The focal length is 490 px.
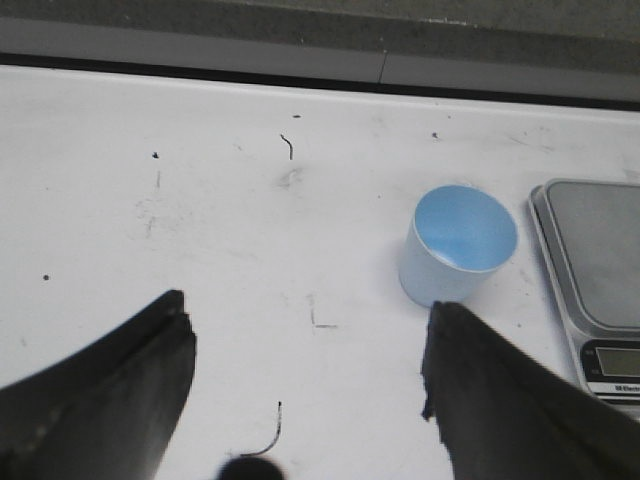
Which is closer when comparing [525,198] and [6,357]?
[6,357]

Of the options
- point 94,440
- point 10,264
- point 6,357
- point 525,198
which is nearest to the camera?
point 94,440

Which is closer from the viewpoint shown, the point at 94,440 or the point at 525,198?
the point at 94,440

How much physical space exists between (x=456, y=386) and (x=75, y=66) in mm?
542

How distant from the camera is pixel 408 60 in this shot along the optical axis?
521 millimetres

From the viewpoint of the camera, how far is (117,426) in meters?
0.08

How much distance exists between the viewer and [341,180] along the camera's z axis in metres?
0.47

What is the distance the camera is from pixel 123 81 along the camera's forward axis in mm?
515

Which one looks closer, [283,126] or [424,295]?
[424,295]

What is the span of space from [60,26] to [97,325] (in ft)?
1.00

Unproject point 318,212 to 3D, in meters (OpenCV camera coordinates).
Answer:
(-0.002, -0.005, 0.444)

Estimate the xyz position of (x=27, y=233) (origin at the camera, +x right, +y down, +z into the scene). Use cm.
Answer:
(-23.8, 1.3, 40.1)

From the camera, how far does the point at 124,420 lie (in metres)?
0.08

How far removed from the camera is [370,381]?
360 millimetres

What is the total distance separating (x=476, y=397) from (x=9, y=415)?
75 mm

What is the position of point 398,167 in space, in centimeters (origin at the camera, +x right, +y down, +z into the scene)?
(7.7, -5.0, 48.7)

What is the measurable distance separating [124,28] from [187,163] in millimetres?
151

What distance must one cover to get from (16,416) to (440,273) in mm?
308

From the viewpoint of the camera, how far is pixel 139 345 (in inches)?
3.43

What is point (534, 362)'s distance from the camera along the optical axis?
0.280 ft

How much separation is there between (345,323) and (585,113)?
1.285 feet

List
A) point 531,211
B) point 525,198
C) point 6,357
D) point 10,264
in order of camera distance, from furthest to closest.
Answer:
point 525,198 > point 531,211 > point 10,264 > point 6,357

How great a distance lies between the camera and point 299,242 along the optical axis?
424mm
